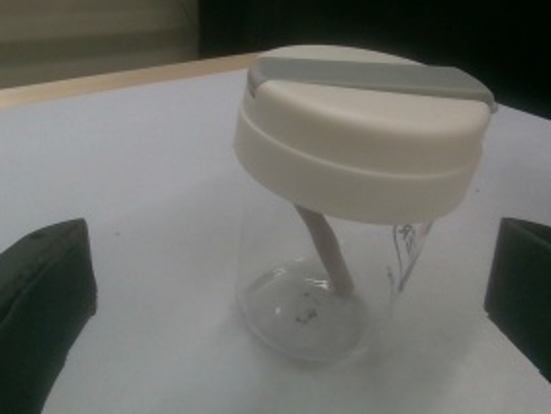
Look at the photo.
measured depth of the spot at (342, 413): 16.9 centimeters
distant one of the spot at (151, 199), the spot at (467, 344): the spot at (151, 199)
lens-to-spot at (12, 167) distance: 27.5 centimeters
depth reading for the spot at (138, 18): 155.6 centimeters
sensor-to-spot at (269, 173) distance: 13.0 centimeters
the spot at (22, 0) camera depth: 126.7 centimeters
